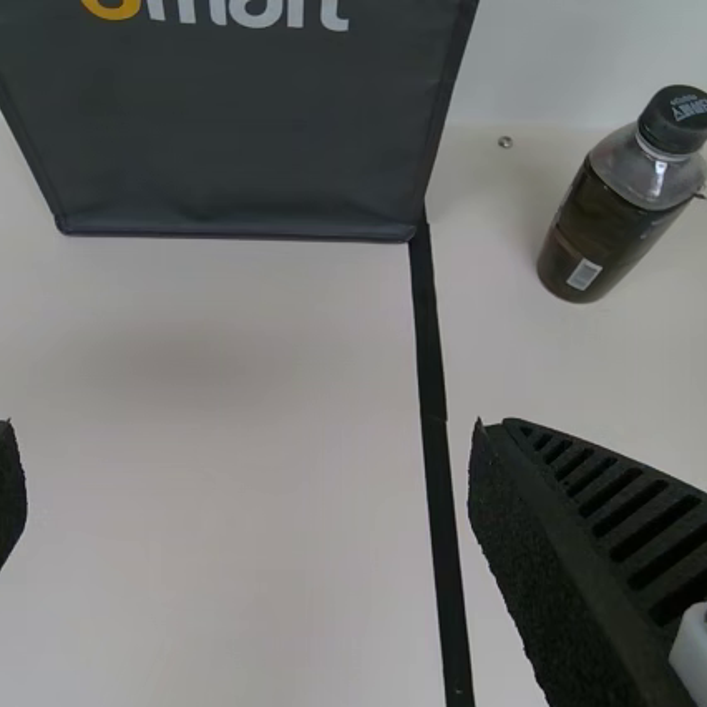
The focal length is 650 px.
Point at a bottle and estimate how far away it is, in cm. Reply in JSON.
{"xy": [644, 173], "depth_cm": 40.0}
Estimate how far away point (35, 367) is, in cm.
48.7
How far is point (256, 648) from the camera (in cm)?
40.4
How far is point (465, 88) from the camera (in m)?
0.56
